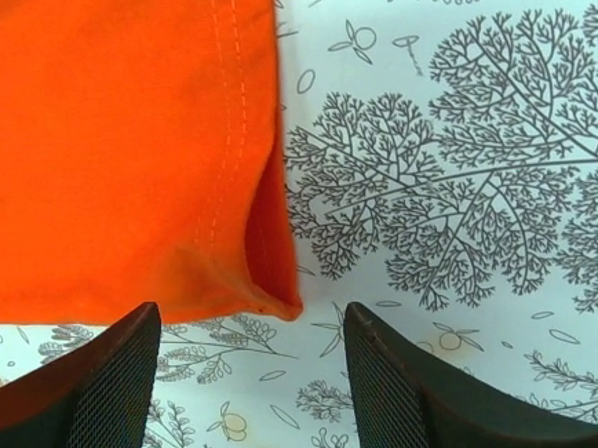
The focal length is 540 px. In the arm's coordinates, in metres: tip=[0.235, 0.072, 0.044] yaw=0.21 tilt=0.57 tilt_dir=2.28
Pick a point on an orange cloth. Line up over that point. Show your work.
Orange cloth: at (48, 127)
Where the gripper would land: (281, 266)
Error right in the image ≈ -0.082 m
Error up in the image ≈ 0.042 m
Image right, in the arm's axes = (cos(yaw), sin(yaw)) = (cos(0.21), sin(0.21)) = (0.978, 0.208)
Image up, in the arm's axes = (-sin(yaw), cos(yaw)) = (-0.208, 0.978)
Move = error right × image right + error up × image up = -0.082 × (0.978, 0.208) + 0.042 × (-0.208, 0.978) = (-0.089, 0.024) m
Target = tip + move = (0.235, 0.072) + (-0.089, 0.024) = (0.146, 0.096) m
Distance to move = √((-0.089)² + 0.024²) = 0.092 m
Lined up before moving (within 0.02 m)? 0.092 ≥ 0.02, so no
